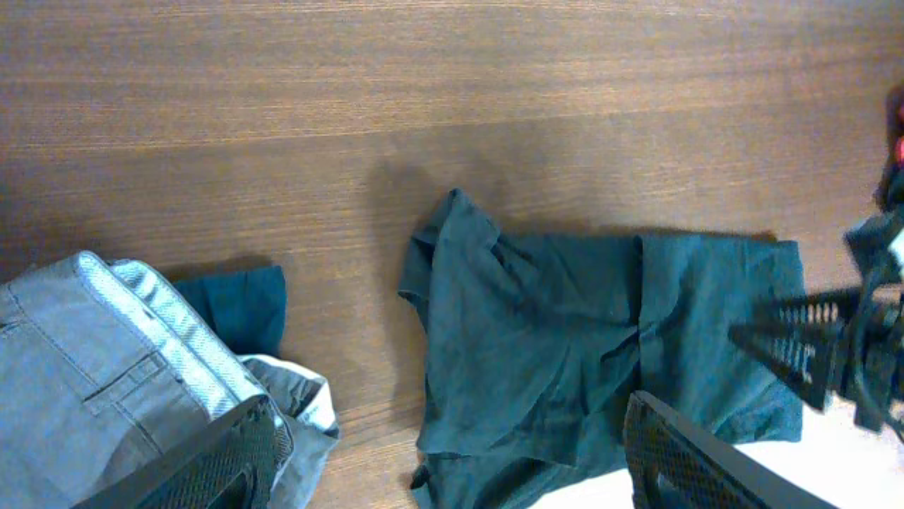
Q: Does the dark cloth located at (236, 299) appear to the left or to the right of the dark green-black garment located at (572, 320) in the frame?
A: Left
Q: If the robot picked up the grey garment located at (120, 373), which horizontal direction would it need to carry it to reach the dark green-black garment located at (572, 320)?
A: Right
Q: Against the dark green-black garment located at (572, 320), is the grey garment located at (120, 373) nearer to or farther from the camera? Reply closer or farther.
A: Closer
